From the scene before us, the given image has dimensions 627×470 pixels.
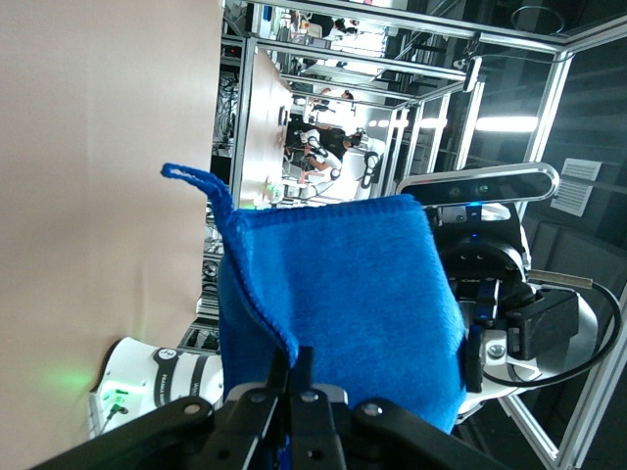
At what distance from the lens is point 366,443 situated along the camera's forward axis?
10.7 cm

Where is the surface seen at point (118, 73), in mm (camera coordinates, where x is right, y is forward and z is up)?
(-365, 691, 304)

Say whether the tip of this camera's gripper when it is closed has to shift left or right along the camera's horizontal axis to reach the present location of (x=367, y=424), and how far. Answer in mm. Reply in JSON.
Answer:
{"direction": "right", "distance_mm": 24}

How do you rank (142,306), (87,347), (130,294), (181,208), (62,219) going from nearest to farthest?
(62,219) → (87,347) → (130,294) → (142,306) → (181,208)

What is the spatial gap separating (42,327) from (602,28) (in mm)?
1505

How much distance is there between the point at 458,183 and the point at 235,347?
0.694ft

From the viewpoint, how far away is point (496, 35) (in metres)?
1.211

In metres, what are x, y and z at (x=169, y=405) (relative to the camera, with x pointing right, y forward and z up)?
(-0.044, 0.113, -0.050)

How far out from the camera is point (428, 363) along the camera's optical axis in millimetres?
159

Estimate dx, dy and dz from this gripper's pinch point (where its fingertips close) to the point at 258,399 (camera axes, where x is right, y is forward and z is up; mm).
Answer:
(-8, -47, 13)

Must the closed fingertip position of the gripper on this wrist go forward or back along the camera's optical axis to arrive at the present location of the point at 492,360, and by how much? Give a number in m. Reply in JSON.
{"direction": "forward", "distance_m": 0.092}

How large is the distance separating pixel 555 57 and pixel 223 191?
1.448 metres

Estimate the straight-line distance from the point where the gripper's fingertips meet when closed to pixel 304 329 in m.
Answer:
0.026

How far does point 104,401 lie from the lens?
779mm

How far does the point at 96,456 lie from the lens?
3.62 inches

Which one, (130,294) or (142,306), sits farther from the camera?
(142,306)

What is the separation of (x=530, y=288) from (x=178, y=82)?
0.981m

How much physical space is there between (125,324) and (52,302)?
11.78 inches

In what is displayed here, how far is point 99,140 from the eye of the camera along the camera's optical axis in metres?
0.661

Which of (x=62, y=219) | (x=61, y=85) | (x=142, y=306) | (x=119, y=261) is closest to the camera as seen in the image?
(x=61, y=85)

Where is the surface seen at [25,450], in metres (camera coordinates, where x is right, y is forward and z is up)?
(-0.454, 0.590, -0.331)

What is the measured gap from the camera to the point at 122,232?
0.802 m

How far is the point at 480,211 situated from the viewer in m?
0.296

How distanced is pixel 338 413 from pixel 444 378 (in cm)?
6.2

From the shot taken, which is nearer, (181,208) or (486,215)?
(486,215)

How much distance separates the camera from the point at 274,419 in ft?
0.387

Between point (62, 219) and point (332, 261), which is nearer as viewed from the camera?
point (332, 261)
